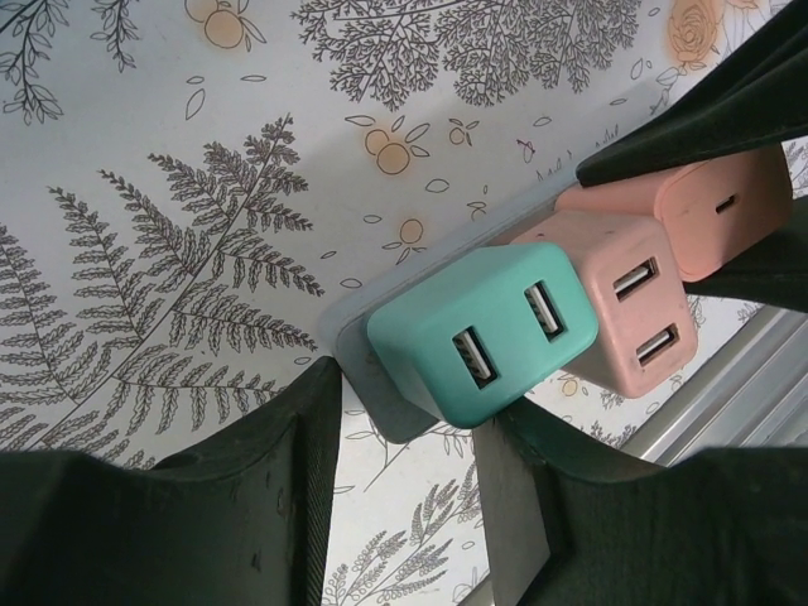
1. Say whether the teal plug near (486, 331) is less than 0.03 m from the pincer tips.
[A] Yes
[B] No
B
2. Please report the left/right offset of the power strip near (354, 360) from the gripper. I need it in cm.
Left: 1.4 cm.
